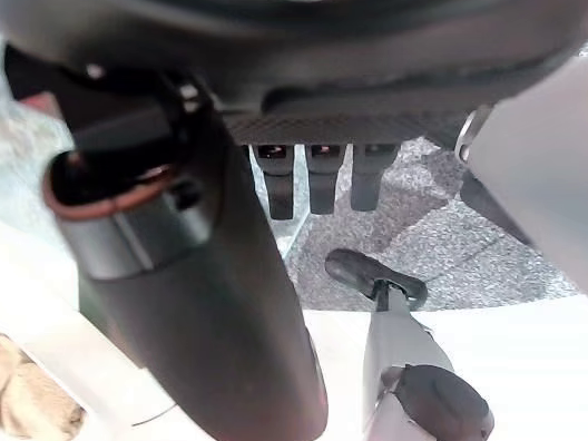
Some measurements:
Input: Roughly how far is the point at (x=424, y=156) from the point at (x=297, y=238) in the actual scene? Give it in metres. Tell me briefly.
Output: Close to 0.287 m.
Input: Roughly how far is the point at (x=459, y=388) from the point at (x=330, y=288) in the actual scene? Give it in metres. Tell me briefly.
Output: Close to 0.392 m.
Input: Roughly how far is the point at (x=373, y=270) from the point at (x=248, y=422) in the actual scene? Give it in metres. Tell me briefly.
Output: Close to 0.579 m.
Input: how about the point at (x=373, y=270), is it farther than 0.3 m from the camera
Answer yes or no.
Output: yes
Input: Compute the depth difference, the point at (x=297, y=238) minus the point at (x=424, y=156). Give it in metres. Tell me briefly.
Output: Roughly 0.127 m.
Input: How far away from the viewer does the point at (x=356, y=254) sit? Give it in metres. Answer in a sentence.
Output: I'd say 0.666 m.
